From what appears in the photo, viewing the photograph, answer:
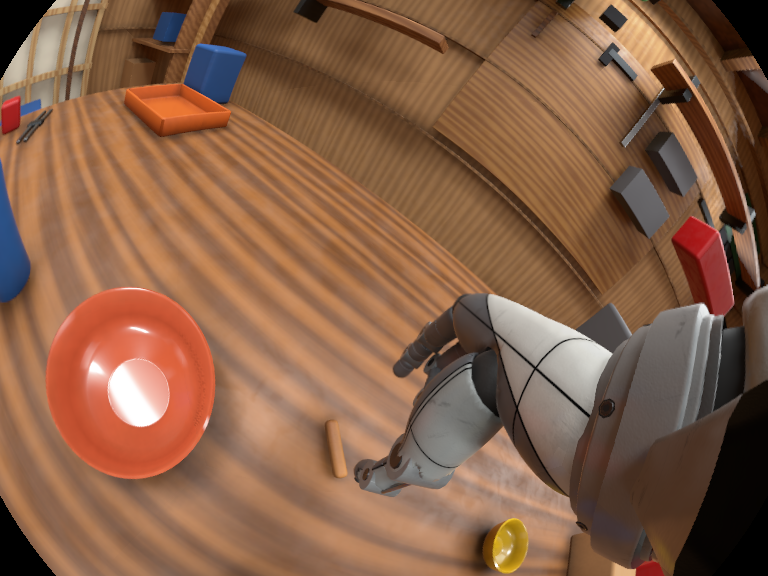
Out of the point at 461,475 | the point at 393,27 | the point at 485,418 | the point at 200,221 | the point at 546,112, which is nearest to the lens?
the point at 485,418

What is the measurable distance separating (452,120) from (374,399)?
123.7 cm

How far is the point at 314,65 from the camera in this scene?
108.5cm

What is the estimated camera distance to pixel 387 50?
95.3 cm

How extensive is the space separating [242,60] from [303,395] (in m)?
0.889

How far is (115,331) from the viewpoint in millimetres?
143

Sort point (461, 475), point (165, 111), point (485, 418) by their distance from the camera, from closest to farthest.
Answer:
point (485, 418), point (461, 475), point (165, 111)

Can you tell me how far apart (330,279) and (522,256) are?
4.104 ft

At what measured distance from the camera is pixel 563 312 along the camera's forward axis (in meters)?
1.349

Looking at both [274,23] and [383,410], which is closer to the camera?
[383,410]

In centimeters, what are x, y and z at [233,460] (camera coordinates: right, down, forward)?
(-12.7, 14.6, 16.3)

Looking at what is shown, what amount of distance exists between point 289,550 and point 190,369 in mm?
178

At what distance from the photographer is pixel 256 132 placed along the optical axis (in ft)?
1.813

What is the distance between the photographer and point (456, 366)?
3.35 inches

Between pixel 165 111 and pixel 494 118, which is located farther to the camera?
pixel 494 118

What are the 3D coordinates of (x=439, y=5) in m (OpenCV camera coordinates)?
(0.274, -1.393, 0.733)

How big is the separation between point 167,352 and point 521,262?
4.903ft

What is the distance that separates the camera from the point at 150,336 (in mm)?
168

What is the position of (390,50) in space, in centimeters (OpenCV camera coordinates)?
(3.3, -120.3, 94.9)

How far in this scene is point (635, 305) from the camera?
1.123 meters

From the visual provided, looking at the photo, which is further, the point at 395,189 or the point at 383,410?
the point at 395,189

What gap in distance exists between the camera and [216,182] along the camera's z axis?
36.0 centimetres

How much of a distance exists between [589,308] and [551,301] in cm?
27.9
